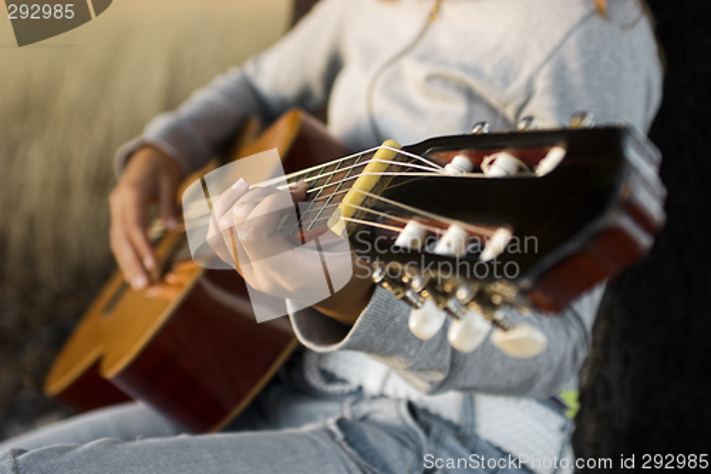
- Tell me how far into the scene the acoustic guitar at [410, 254] sits, measured from the camera.
- It's roughly 581 millimetres from the lens.
